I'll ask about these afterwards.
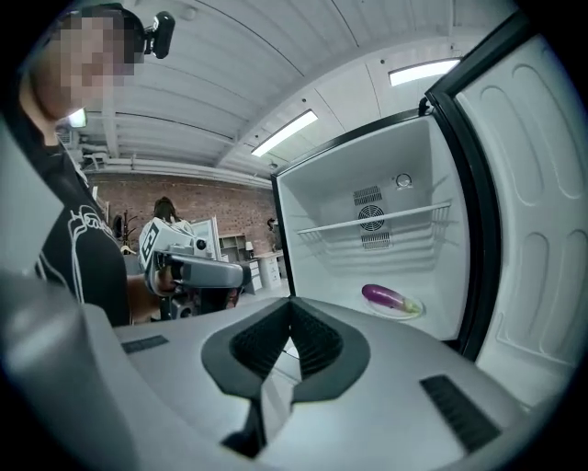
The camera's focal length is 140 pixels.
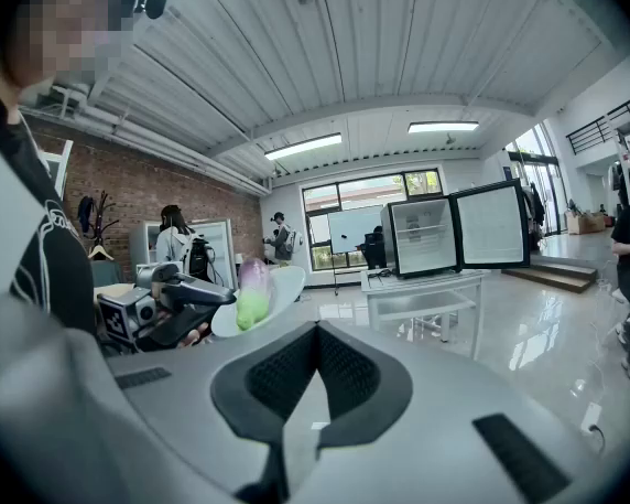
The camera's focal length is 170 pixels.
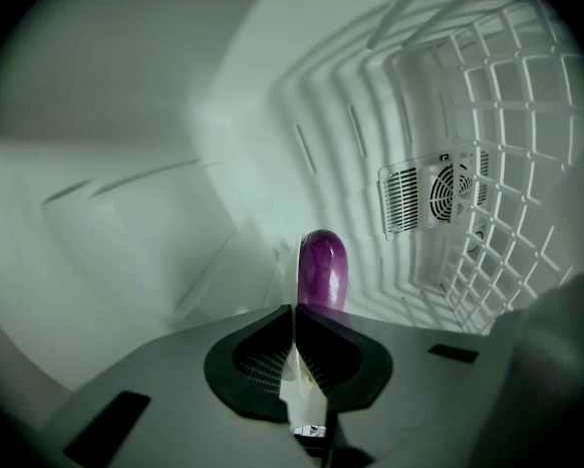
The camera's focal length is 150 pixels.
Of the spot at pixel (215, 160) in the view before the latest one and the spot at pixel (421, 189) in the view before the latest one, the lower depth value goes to the spot at pixel (215, 160) in the view before the latest one.
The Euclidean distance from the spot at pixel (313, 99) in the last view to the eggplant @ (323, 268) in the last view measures 161 mm.
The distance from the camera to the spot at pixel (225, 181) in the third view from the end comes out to 2947 mm.
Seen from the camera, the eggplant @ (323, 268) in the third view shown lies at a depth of 124 mm.
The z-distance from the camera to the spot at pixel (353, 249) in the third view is 213 mm.
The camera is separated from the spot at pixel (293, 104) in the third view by 123 mm.
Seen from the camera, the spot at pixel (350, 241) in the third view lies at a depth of 206 mm.
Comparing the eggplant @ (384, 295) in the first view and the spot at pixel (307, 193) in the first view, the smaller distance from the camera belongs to the eggplant @ (384, 295) in the first view.
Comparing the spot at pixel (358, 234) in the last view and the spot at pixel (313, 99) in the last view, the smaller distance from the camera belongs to the spot at pixel (313, 99) in the last view.
